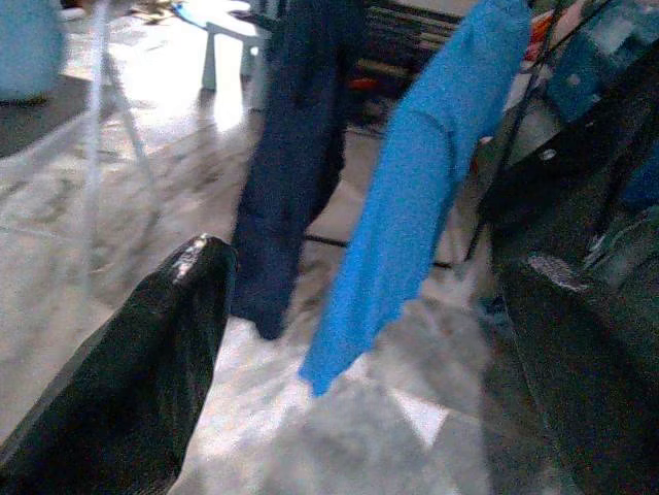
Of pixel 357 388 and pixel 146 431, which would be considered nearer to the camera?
pixel 146 431

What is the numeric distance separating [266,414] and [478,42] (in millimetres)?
757

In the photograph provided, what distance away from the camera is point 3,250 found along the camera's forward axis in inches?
39.97

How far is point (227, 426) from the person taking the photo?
2.699 ft

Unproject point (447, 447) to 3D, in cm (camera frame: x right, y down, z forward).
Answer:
(23.9, 42.6, 86.5)

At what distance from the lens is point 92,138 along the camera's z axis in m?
0.82

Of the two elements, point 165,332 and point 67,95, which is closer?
point 165,332

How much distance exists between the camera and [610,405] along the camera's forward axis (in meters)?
0.07

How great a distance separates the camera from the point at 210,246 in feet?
0.29

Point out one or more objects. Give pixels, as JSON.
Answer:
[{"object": "bright blue garment", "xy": [411, 207]}]

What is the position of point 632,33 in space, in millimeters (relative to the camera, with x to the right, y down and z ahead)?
(634, -438, 889)

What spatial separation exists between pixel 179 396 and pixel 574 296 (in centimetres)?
7.1

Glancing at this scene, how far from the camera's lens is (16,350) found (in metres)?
0.85

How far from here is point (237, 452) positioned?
0.79 m

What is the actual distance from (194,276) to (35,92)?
903 mm

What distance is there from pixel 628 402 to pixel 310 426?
0.87 metres

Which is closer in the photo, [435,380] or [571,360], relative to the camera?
[571,360]

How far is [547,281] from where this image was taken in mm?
82
